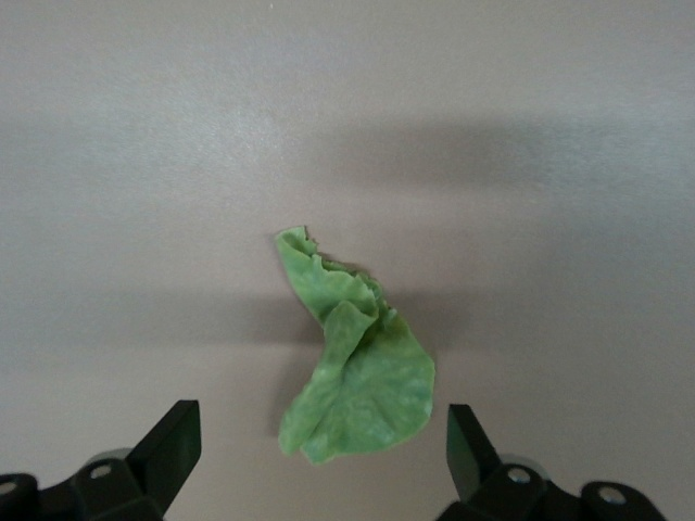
Q: how far r the fingers from the leaf
A: 4.4 cm
B: 9.2 cm
C: 19.1 cm
A: B: 9.2 cm
